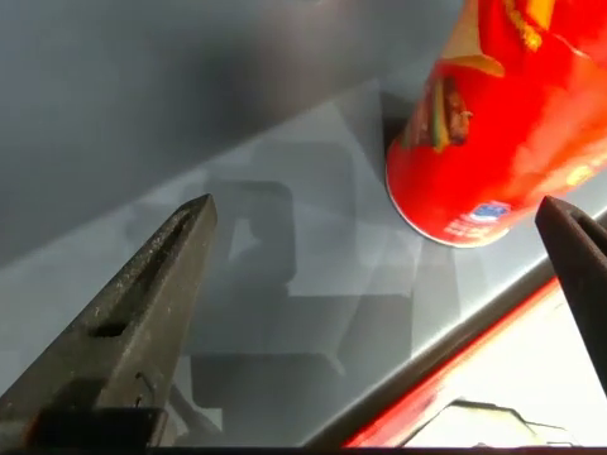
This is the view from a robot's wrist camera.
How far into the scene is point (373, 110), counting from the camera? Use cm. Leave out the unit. 19
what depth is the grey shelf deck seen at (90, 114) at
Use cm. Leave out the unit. 19
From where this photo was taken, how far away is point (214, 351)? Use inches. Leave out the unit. 6
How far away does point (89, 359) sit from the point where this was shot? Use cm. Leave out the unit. 7
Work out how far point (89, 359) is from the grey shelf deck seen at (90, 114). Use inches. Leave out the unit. 6
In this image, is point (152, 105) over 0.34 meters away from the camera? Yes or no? No.
